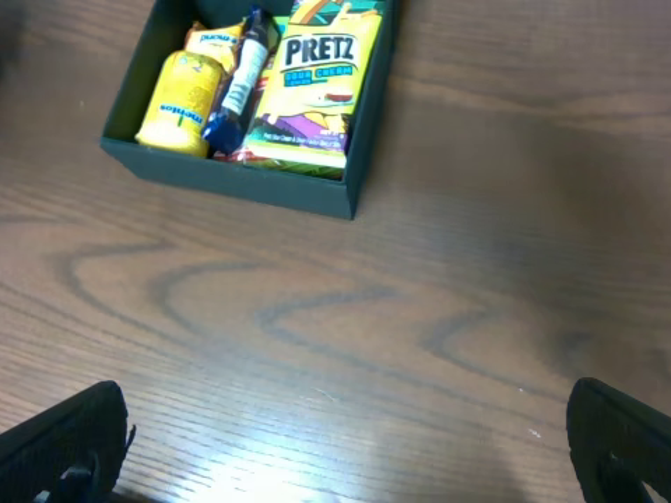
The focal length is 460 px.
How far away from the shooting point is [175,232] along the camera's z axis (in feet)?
1.329

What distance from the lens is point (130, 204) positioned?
0.416 metres

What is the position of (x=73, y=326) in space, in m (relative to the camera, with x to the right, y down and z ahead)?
(-0.226, 0.064, 0.391)

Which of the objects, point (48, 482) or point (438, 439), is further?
point (438, 439)

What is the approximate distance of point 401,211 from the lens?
393 mm

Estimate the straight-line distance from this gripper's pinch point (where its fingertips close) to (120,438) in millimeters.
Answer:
48

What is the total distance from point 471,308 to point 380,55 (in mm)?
222

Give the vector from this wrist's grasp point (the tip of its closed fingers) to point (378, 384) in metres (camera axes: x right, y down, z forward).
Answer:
(0.033, 0.071, 0.264)

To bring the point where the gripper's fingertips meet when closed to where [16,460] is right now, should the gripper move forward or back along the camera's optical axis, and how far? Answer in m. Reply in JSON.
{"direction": "back", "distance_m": 0.025}

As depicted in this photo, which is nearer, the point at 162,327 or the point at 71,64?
the point at 162,327

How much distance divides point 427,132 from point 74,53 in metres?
0.369

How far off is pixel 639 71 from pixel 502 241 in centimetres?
21.0

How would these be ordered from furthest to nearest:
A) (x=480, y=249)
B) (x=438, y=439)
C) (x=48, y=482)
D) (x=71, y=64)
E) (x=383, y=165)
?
1. (x=71, y=64)
2. (x=383, y=165)
3. (x=480, y=249)
4. (x=438, y=439)
5. (x=48, y=482)

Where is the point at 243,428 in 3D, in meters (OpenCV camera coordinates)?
(-0.072, 0.140, 0.359)

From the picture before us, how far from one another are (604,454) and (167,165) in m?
0.357

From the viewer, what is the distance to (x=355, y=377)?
36.1 cm

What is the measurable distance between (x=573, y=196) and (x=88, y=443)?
39.8cm

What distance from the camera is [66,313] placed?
39.4cm

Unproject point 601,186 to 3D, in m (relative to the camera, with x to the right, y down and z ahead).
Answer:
(0.228, -0.056, 0.384)

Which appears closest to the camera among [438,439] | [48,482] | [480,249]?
[48,482]

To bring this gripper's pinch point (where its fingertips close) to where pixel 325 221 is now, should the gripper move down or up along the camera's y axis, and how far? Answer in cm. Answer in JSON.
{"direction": "up", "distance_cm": 6.1}

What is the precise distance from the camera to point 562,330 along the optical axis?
0.357 m

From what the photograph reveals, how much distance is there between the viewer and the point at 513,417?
0.345 m

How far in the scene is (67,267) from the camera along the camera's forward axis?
0.405 metres

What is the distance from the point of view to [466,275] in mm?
374

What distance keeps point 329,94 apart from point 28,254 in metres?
0.309

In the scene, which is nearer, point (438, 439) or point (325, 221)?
point (438, 439)
